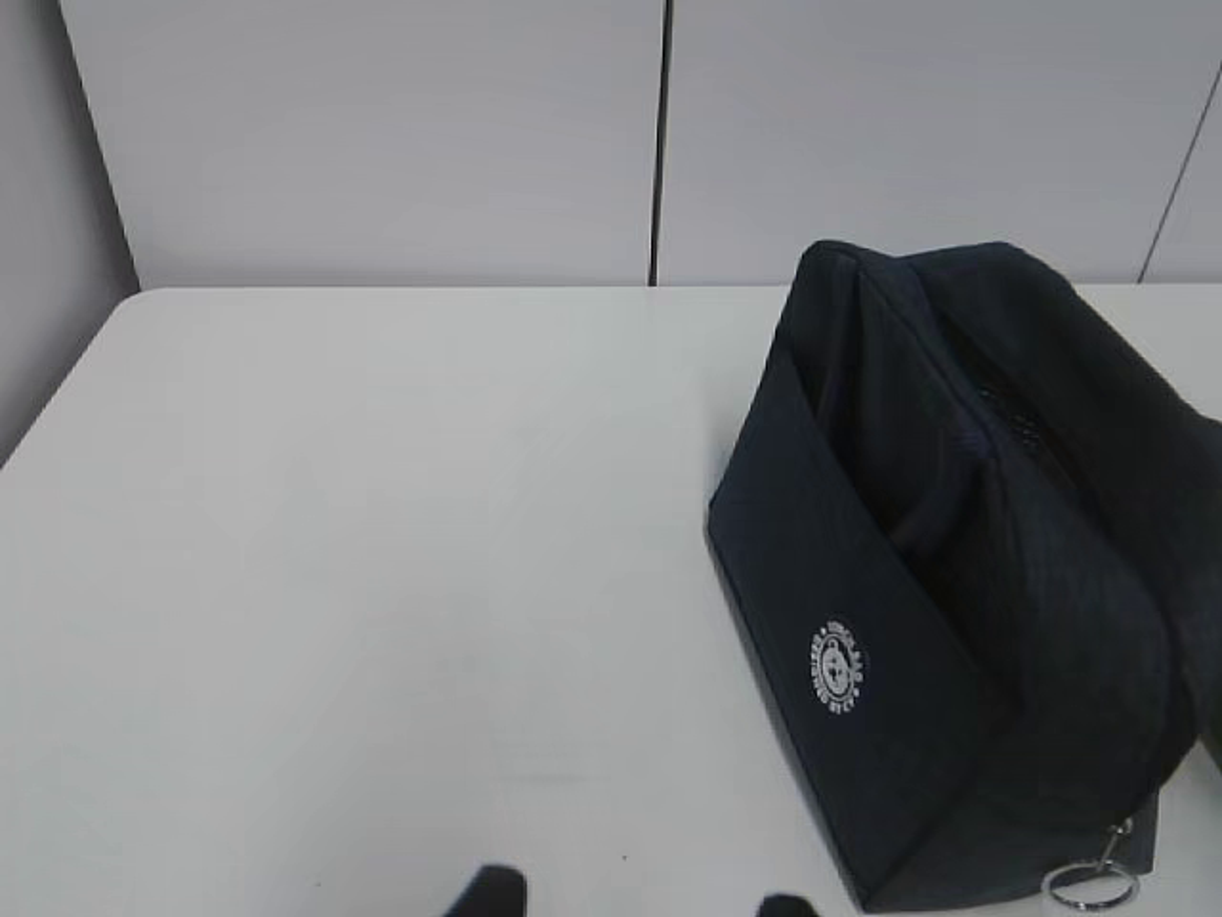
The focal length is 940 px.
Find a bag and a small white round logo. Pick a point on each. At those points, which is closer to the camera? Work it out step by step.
Bag: at (965, 514), depth ≈ 33.3 cm
Small white round logo: at (837, 673), depth ≈ 40.6 cm
Depths: 33.3 < 40.6
Closer: bag
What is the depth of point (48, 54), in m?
0.65
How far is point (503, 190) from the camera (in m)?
0.72
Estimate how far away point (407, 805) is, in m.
0.42
